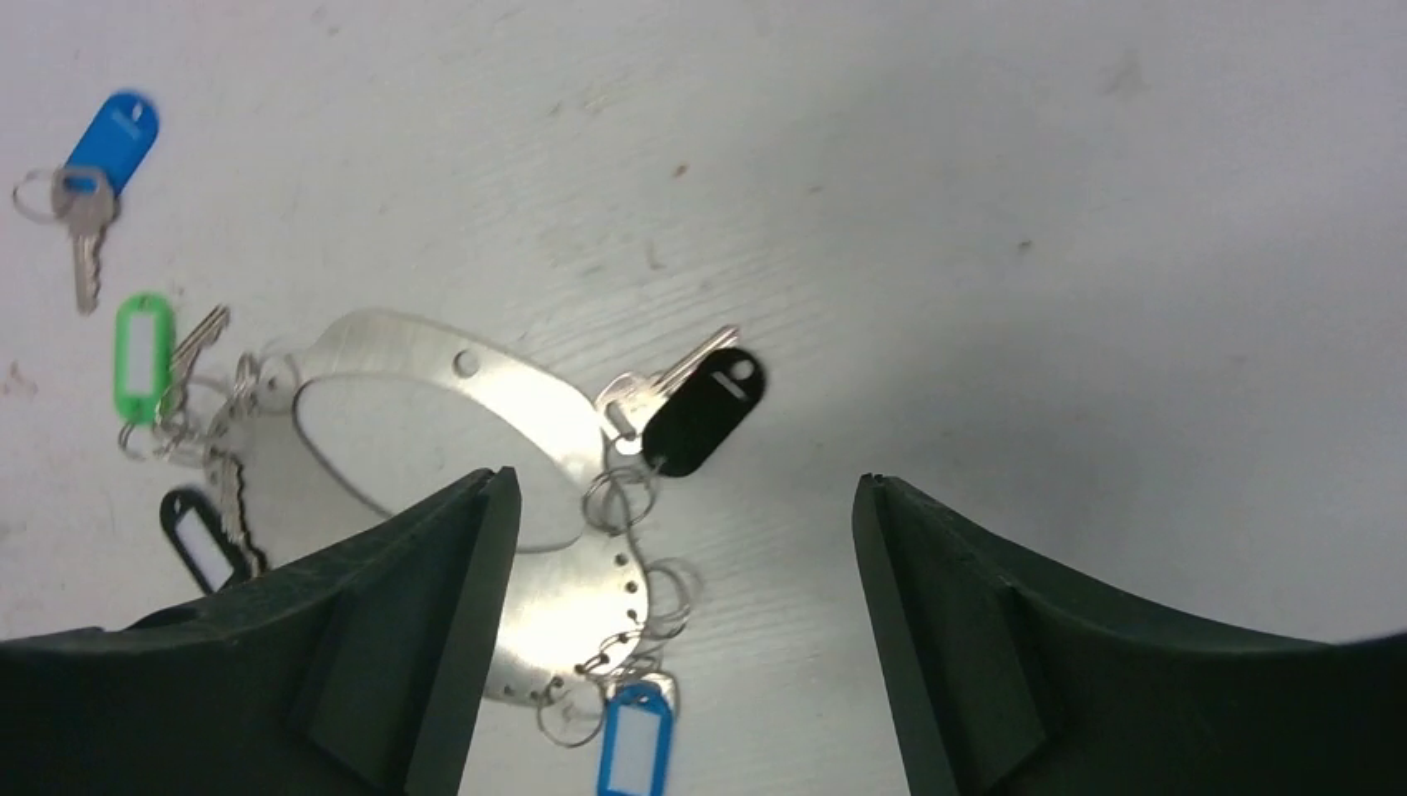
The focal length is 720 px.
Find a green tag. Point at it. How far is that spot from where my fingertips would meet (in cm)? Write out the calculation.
Where the fingertips would meet: at (683, 485), depth ≈ 14.9 cm
Green tag: at (143, 314), depth ≈ 26.3 cm
Ahead = object depth − fingertip depth = 26.3 − 14.9 = 11.4 cm
Right of the fingertips ≈ -20.2 cm
Down from the fingertips ≈ -4.9 cm
Total distance = √(ahead² + right² + down²) = √(11.4² + (-20.2)² + (-4.9)²) = 23.7 cm
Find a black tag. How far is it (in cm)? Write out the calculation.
Pixel: (715, 397)
Opposite edges: (654, 465), (752, 357)
Apparent span = √((752 − 654)² + (465 − 357)²) = 146 px
Real span ≈ 4.7 cm
Distance = focal length × real span ÷ apparent span = 720 × 4.7 ÷ 146 = 23.2 cm
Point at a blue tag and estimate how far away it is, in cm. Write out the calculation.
Pixel: (637, 708)
Opposite edges: (604, 736), (669, 744)
Apparent span = √((669 − 604)² + (744 − 736)²) = 65 px
Real span ≈ 2.2 cm
Distance = focal length × real span ÷ apparent span = 720 × 2.2 ÷ 65 = 24.4 cm
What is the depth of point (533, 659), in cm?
24.5
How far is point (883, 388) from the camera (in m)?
0.220
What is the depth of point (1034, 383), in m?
0.213
